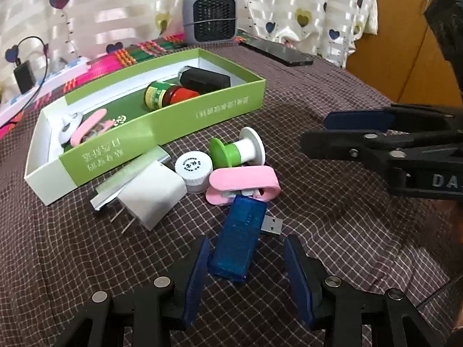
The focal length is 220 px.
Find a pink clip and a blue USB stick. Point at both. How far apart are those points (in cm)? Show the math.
Pink clip: at (229, 182), depth ≈ 13.4 cm
Blue USB stick: at (237, 243), depth ≈ 11.8 cm
Difference across the image ≈ 3.4 cm
Depth difference = 13.4 − 11.8 = 1.6 cm
Straight-line distance = √(difference across the image² + depth difference²) = √(3.4² + 1.6²) = 3.8 cm
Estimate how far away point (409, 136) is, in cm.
8.3
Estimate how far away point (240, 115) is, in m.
0.215
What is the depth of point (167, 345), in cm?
4.9
